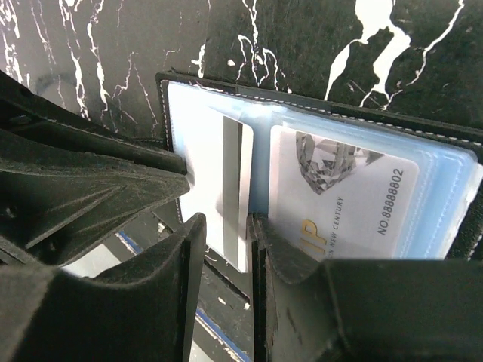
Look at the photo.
If a detector's box for the VIP card seen at (339,200) landed squarely on the striped card seen at (230,181), is the box displaced to the left or right of where it belongs? Format: JSON
=> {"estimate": "left"}
Copying the photo's arrangement of the VIP card seen at (339,200) and the striped card seen at (230,181) onto a shelf, which side would the striped card seen at (230,181) occupy, right or left? Format: JSON
=> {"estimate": "left"}
